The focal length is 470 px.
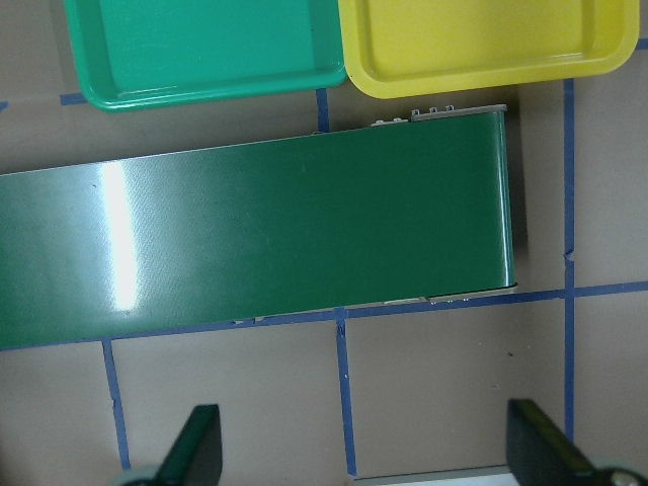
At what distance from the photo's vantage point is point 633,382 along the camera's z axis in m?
0.501

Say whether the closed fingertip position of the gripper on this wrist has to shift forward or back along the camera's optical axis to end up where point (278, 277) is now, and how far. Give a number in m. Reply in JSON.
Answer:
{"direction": "forward", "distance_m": 0.246}

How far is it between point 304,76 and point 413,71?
104mm

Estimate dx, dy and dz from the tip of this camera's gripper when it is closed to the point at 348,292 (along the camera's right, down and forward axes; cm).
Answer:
(0.8, -1.5, 24.7)

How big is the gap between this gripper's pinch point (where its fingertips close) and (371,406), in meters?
0.364

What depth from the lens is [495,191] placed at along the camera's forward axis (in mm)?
395

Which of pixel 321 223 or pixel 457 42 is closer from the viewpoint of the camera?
pixel 321 223

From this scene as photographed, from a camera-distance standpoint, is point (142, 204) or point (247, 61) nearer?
point (142, 204)

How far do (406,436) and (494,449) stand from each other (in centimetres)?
9.8

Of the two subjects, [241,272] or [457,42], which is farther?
[457,42]

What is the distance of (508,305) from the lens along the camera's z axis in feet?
1.591

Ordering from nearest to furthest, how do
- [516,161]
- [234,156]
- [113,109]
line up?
[234,156] < [113,109] < [516,161]

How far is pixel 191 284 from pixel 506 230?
273 millimetres

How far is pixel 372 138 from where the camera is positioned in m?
0.388

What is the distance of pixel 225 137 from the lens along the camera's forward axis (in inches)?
17.92

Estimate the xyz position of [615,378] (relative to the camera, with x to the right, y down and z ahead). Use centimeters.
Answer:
(30.8, 14.4, 50.0)

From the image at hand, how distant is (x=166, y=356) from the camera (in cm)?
49.2

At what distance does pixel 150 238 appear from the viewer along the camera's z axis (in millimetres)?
401

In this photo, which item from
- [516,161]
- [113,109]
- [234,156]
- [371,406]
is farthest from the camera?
[371,406]

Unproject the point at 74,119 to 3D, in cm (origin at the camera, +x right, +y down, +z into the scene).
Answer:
(-24.2, -11.8, 45.2)

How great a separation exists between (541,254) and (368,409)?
0.241m

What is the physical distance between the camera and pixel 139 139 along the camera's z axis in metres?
0.455

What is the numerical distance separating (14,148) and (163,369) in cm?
26.3

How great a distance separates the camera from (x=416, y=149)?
38.9 cm

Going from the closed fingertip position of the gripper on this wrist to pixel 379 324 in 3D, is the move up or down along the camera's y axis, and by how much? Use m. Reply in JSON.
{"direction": "down", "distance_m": 0.027}

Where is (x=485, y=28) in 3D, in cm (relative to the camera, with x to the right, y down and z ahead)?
(14.8, -19.9, 43.7)

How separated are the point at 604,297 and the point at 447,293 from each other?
0.199 metres
